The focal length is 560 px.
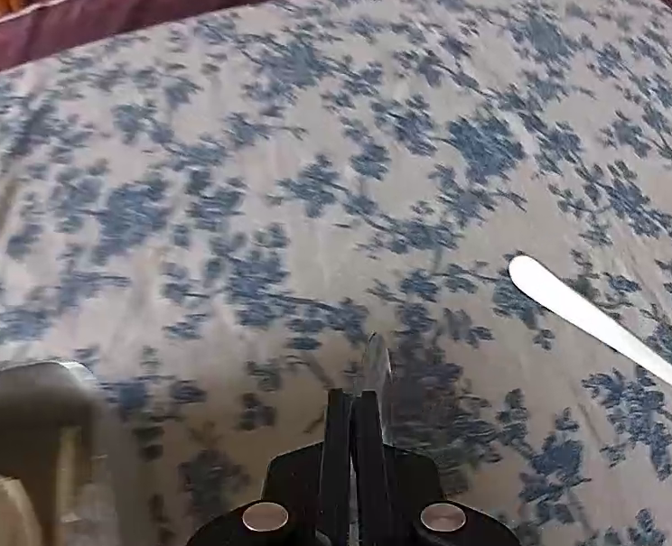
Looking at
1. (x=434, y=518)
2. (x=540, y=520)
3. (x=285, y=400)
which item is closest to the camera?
(x=434, y=518)

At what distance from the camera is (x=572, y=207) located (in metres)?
0.309

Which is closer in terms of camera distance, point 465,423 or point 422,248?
point 465,423

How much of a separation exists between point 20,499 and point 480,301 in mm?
230

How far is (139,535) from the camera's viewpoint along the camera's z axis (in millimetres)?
201

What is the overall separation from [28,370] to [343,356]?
0.140 metres

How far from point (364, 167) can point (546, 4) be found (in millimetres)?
332

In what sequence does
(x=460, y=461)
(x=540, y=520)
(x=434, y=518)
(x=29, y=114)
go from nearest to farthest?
(x=434, y=518) → (x=540, y=520) → (x=460, y=461) → (x=29, y=114)

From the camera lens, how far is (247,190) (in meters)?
0.330

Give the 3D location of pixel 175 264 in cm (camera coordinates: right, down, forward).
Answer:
(-8.8, -0.4, 29.7)

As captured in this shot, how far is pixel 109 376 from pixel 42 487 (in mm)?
65

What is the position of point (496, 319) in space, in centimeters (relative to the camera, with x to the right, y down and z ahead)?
(7.8, 2.3, 26.2)

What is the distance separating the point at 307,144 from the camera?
0.356 metres

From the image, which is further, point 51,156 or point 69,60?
point 69,60

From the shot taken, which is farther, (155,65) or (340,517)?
(155,65)

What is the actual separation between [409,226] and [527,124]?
5.28 inches

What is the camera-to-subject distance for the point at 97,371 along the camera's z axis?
0.836 feet

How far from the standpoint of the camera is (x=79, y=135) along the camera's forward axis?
38.7 centimetres

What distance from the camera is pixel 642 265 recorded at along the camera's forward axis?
0.908ft

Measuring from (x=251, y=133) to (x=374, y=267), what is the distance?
14.6 cm

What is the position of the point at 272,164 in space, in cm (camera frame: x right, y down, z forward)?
(-4.0, -6.8, 34.6)

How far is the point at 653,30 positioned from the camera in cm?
47.0

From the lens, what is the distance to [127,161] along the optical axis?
0.359 meters
